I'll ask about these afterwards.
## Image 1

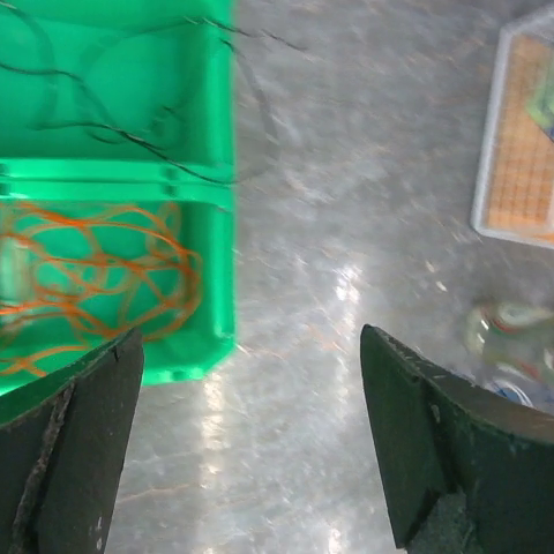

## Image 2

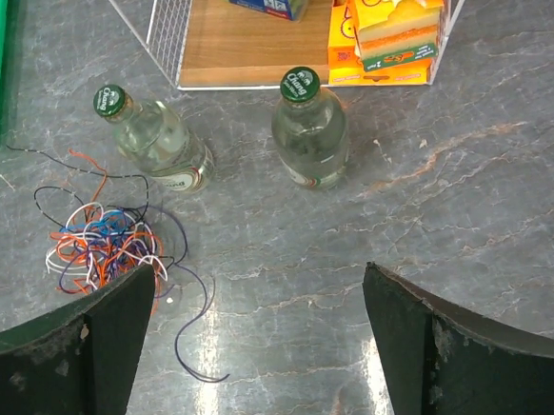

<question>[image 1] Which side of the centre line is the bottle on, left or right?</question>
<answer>right</answer>
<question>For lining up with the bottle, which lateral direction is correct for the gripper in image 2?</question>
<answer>left</answer>
